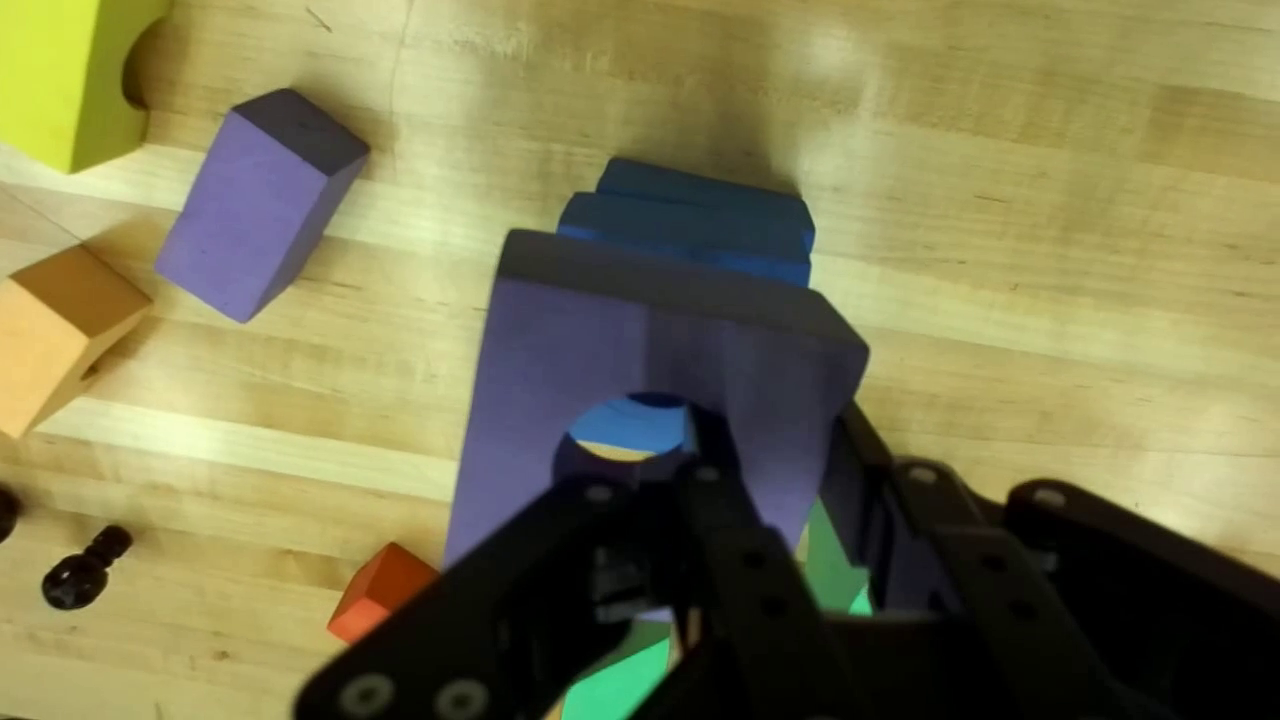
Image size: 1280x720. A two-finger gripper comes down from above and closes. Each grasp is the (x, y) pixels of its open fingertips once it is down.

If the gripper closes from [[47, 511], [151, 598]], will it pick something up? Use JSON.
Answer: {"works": true}

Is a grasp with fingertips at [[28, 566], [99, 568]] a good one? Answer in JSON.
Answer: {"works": false, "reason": "finger_hits_object"}

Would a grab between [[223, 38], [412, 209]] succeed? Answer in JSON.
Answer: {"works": true}

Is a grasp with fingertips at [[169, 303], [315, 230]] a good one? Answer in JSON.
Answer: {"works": false, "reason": "finger_hits_object"}

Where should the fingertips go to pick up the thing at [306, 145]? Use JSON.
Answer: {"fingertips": [[193, 146], [361, 248]]}

